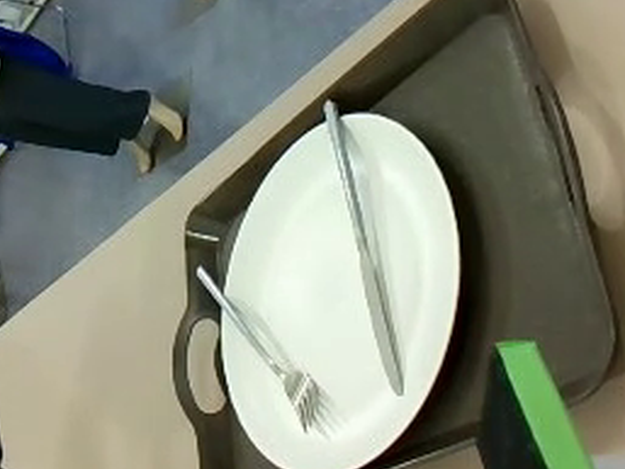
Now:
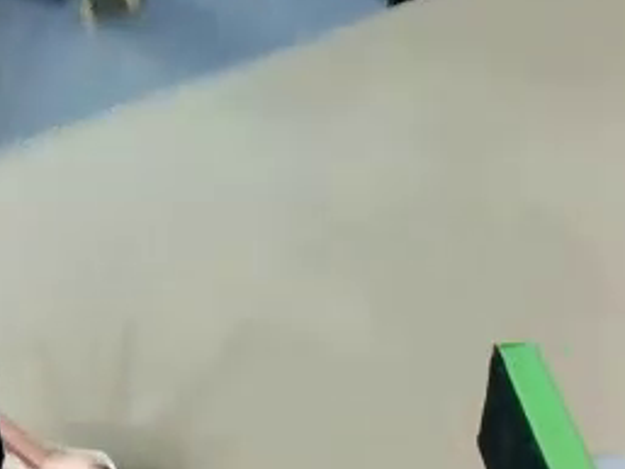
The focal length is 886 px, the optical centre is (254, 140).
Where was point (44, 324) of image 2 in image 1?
[92, 437]
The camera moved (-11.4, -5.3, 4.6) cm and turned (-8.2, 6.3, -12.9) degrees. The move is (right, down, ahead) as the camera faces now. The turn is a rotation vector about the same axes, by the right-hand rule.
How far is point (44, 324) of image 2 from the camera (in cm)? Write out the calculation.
Same point in image 1: (92, 437)
Lens distortion: too large to triangulate
Depth ≈ 86.1 cm
